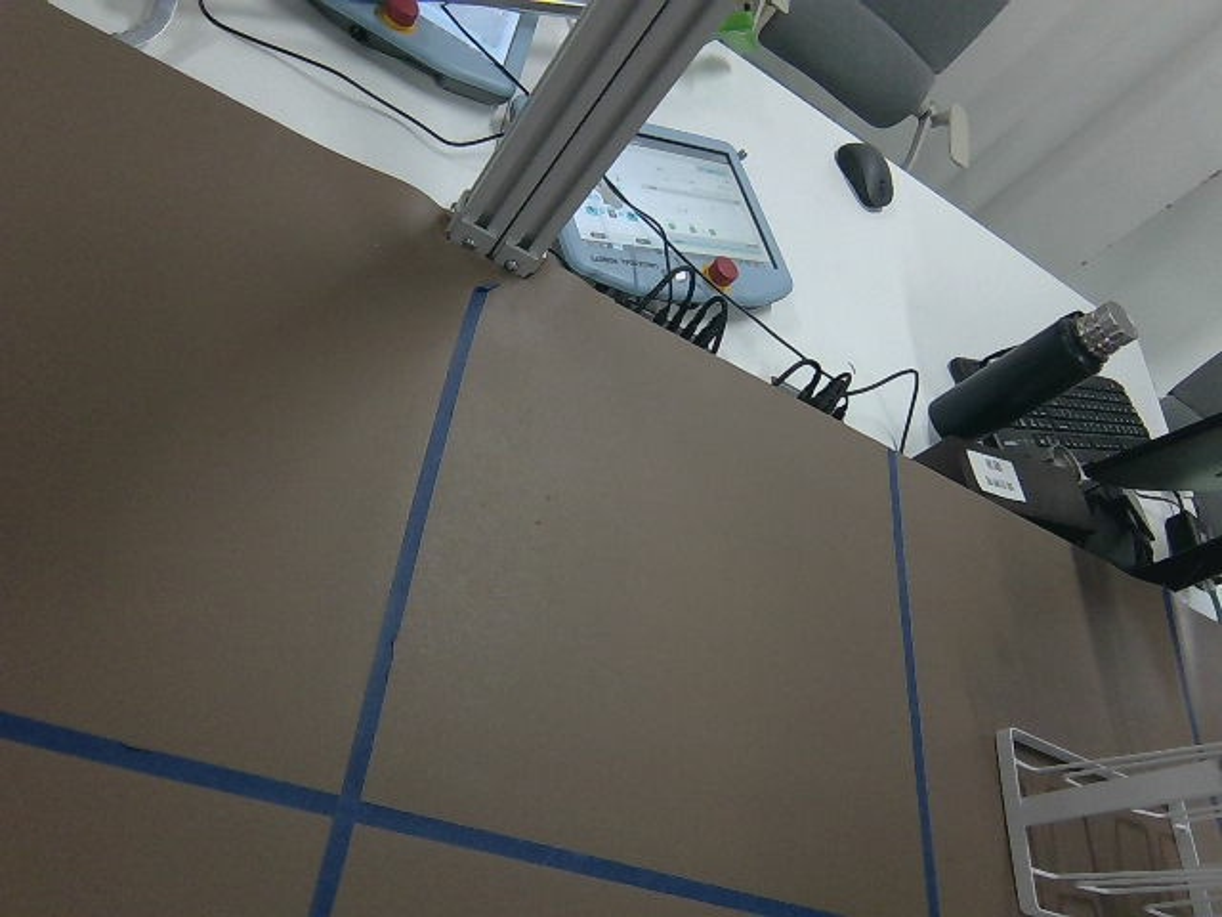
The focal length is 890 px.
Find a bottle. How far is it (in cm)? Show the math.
Position in the image: (1075, 344)
Edge pixels: (1016, 346), (1047, 399)
Apparent span = √((1047 − 1016)² + (399 − 346)²) = 61 px
Physical span ≈ 6.6 cm
Depth = focal length × physical span / apparent span = 890 × 6.6 / 61 = 96.3 cm
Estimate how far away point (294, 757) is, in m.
0.410
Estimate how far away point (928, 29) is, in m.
1.948
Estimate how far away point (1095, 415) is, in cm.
125.2
